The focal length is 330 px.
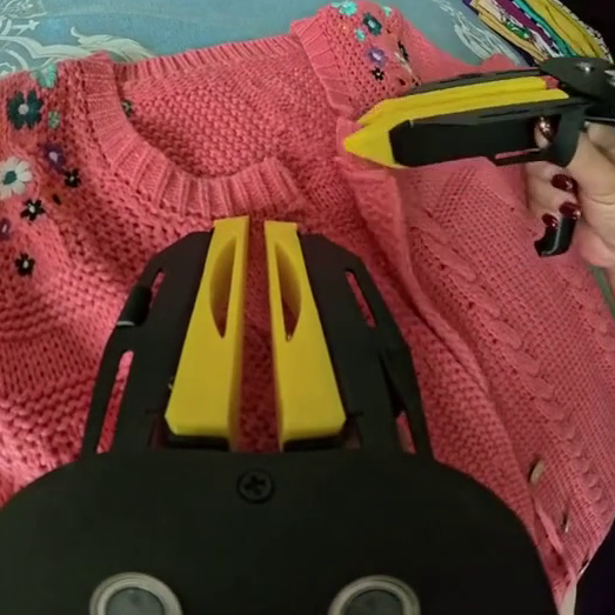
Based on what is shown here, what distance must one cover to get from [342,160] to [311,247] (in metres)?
0.11

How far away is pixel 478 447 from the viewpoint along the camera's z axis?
7.09 inches

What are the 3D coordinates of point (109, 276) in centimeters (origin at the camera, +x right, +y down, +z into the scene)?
(-8.1, -1.0, 12.0)

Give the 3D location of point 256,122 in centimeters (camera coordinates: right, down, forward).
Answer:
(-2.9, -11.3, 18.0)

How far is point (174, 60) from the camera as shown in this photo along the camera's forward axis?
0.17 m

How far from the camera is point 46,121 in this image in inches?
4.59

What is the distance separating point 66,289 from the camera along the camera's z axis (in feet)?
0.37

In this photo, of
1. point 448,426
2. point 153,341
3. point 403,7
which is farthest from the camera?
point 403,7

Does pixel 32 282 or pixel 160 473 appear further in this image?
pixel 32 282

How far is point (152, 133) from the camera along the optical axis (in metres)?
0.16

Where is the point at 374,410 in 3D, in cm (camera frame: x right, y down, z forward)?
(1.5, 2.3, 7.3)

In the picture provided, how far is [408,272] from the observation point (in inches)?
7.40

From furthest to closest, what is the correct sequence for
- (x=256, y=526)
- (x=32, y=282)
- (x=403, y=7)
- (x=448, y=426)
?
(x=403, y=7), (x=448, y=426), (x=32, y=282), (x=256, y=526)

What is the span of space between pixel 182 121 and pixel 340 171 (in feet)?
0.34

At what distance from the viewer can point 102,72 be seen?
0.14 meters

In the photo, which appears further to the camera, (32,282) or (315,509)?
(32,282)

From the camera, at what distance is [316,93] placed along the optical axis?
0.20m

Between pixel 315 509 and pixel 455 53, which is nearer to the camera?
pixel 315 509

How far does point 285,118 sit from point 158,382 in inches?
7.21

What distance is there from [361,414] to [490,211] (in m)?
0.24

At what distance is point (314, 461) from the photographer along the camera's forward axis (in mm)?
58

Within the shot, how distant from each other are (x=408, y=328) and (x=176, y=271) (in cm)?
13.3

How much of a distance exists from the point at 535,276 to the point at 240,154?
259 millimetres
